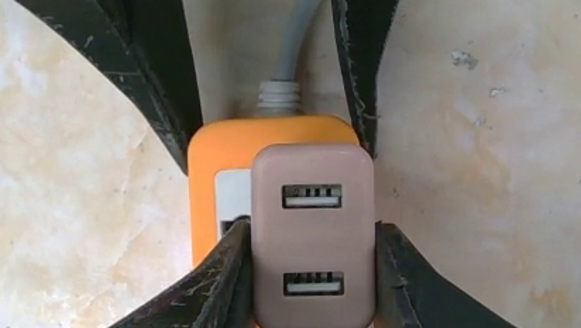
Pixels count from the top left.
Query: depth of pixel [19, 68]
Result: 21.6 centimetres.
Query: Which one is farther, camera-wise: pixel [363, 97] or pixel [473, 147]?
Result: Pixel [473, 147] is deeper.
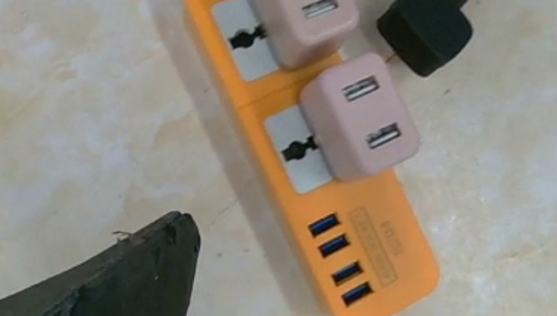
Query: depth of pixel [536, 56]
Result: 31.4 centimetres.
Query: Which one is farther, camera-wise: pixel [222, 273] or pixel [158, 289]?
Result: Pixel [222, 273] is deeper.
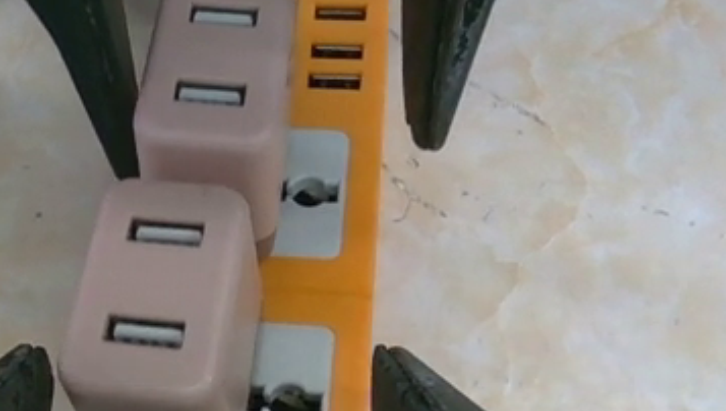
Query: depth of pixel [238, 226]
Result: 13.7 centimetres.
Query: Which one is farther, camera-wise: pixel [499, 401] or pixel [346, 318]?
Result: Pixel [499, 401] is deeper.
